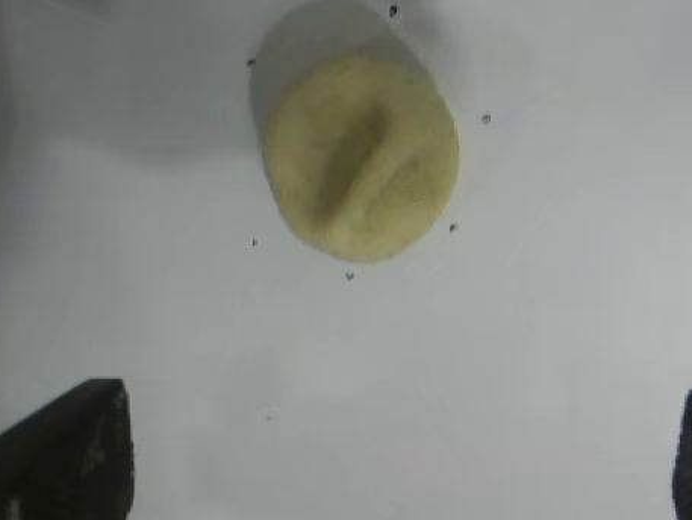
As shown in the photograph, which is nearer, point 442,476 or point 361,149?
point 361,149

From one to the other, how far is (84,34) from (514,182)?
0.141 m

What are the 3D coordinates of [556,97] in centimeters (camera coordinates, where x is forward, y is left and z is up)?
(23.0, -6.4, 4.9)

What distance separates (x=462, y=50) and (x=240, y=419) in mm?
138

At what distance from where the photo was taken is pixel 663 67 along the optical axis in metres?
0.224

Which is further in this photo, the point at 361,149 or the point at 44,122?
the point at 44,122

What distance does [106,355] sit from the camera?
10.41 inches

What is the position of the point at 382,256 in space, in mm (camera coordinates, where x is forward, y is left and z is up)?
(224, -11, 1)

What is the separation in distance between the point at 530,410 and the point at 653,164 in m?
0.086

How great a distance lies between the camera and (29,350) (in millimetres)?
268

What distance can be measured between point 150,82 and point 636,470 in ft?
0.643

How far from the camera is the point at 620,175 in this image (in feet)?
0.757

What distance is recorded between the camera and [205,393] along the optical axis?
0.262 meters

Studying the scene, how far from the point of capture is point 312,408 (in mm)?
257

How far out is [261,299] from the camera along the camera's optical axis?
0.254 meters

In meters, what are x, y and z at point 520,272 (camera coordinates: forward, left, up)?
(0.240, -0.055, -0.004)

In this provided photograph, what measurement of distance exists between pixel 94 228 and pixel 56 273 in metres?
0.020

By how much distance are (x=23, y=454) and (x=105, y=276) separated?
16.9 centimetres

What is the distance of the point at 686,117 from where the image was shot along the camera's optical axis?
0.226m

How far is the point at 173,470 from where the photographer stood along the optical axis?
0.267m
